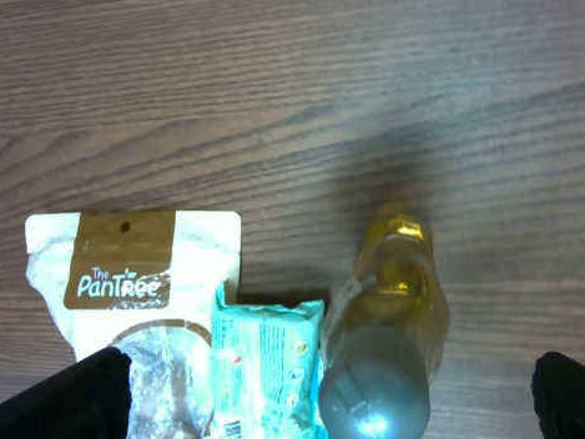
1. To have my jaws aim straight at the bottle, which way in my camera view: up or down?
Down.
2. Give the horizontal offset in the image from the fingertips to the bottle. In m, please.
Right by 0.010 m.
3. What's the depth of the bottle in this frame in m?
0.105 m.
